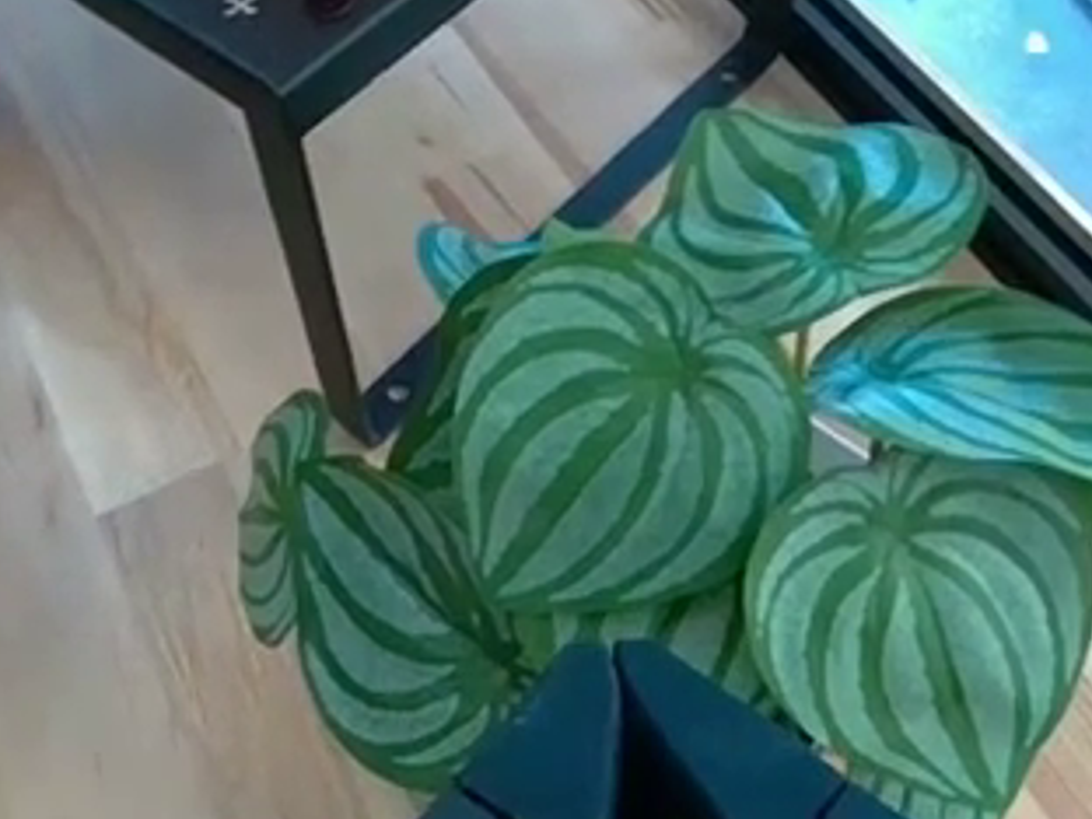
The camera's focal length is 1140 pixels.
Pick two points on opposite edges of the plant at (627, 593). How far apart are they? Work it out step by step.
Real size: about 14.4 cm
Edge pixels: (371, 767), (1050, 309)
Size in the image = sqrt((1050 - 371)^2 + (767 - 309)^2) = 819 px
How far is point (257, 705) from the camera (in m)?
0.293
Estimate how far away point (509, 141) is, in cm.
39.0
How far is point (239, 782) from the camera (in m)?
0.283
